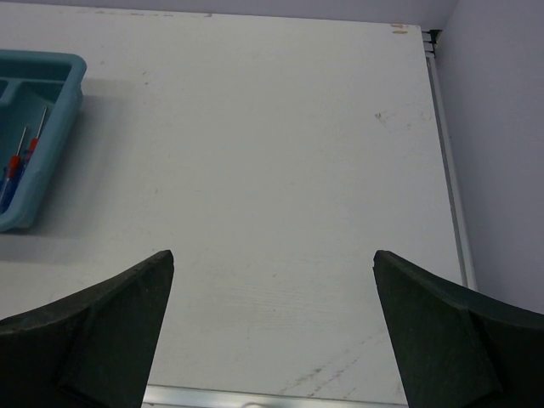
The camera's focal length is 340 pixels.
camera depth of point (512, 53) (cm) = 46
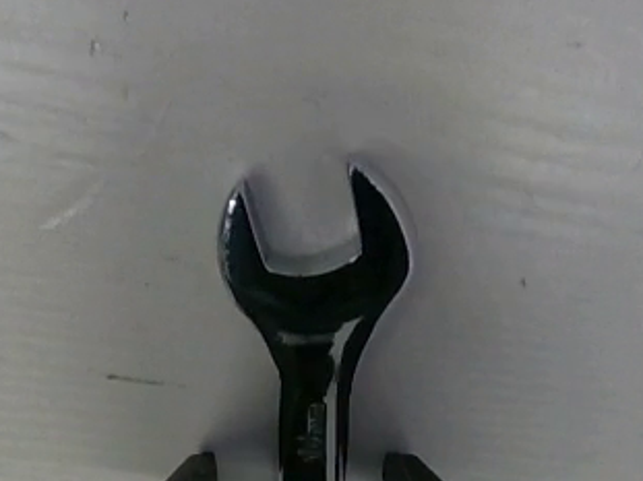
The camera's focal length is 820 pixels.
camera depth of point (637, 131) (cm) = 12
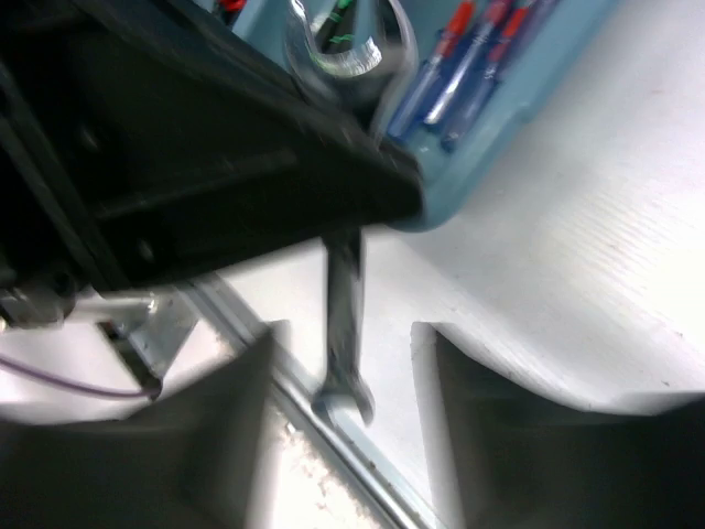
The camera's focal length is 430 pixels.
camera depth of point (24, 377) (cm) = 56
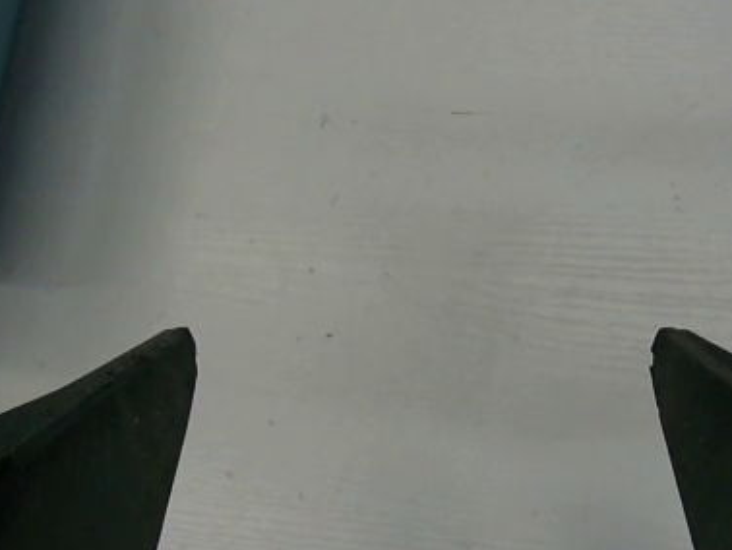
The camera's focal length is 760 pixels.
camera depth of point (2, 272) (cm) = 38
